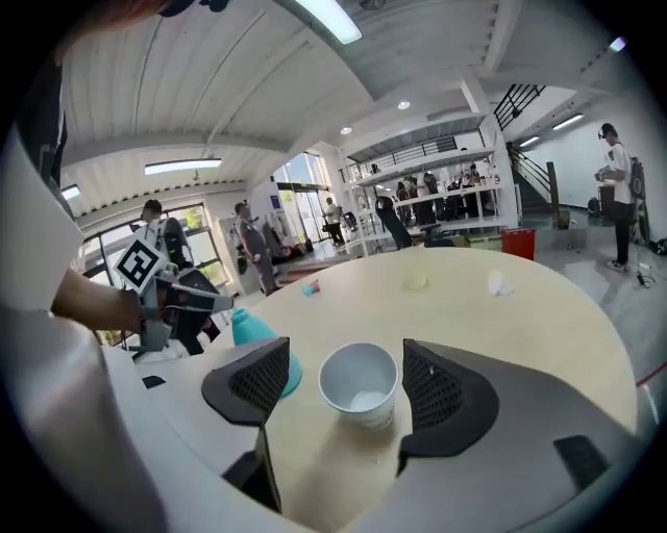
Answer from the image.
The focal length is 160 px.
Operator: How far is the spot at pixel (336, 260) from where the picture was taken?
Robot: About 10.9 ft.
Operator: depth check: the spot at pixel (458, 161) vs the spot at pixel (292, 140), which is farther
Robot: The spot at pixel (292, 140).
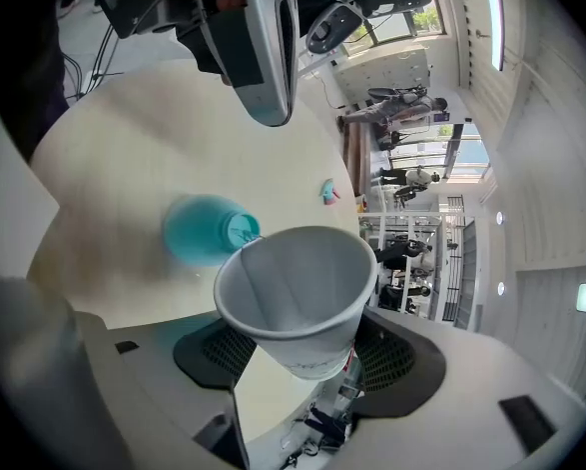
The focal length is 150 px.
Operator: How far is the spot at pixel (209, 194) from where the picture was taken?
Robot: About 0.7 ft.
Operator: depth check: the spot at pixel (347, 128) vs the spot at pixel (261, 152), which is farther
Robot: The spot at pixel (347, 128).
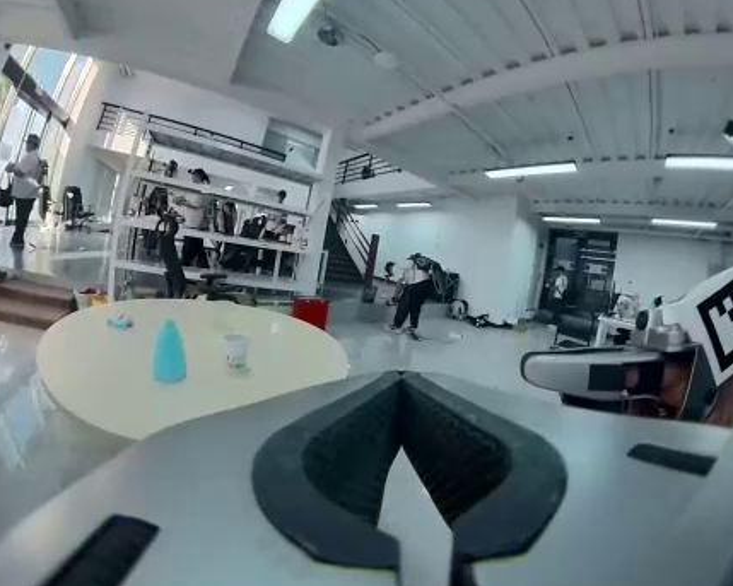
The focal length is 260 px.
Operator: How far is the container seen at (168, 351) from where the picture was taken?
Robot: About 1.8 ft.
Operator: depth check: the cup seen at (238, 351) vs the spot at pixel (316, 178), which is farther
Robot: The spot at pixel (316, 178).
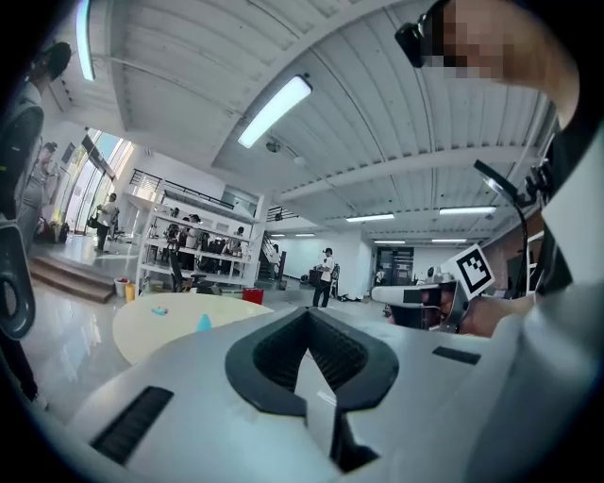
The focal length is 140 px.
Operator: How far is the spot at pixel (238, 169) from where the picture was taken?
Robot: About 9.2 ft.
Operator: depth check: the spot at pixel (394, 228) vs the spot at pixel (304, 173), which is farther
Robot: The spot at pixel (394, 228).
